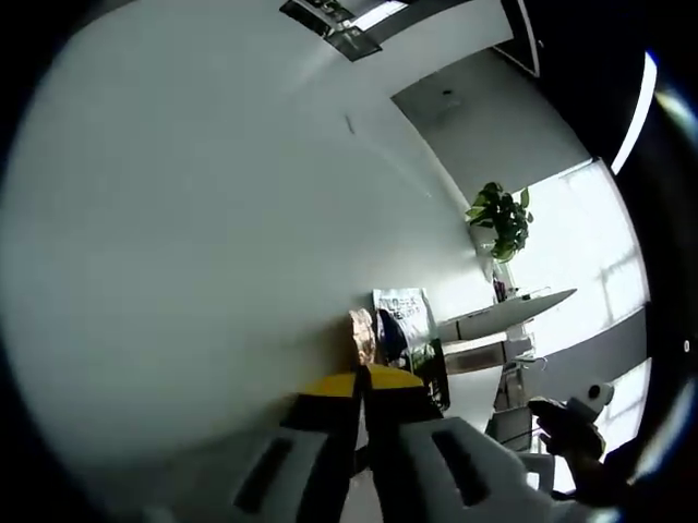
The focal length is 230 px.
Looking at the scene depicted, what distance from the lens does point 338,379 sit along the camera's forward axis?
0.331ft

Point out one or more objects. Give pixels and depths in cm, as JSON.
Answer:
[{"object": "potted plant", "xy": [502, 218], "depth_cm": 83.7}, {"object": "white table", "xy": [185, 240], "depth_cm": 8.9}, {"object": "dark green pouch", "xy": [407, 327], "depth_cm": 20.7}]

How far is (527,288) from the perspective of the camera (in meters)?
1.881

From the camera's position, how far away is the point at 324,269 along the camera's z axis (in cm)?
15.7

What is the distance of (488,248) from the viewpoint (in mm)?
982

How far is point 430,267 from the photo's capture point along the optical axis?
1.066ft

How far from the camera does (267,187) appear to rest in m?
0.141

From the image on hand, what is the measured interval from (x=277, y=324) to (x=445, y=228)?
498 mm

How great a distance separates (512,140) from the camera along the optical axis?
6.451 feet

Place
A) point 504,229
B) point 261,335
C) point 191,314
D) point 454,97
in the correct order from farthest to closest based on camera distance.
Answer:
point 454,97 > point 504,229 > point 261,335 > point 191,314

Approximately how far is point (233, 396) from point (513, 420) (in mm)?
2160

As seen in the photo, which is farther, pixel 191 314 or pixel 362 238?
pixel 362 238

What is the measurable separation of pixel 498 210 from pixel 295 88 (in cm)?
94.8

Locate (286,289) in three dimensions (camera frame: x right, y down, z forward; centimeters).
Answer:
(-3.8, 1.6, 12.7)

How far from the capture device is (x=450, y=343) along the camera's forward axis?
246 mm

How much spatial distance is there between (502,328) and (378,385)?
0.644ft

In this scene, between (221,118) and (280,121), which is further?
(280,121)

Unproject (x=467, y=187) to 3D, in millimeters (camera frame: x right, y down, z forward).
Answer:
(1320, -849, 2333)
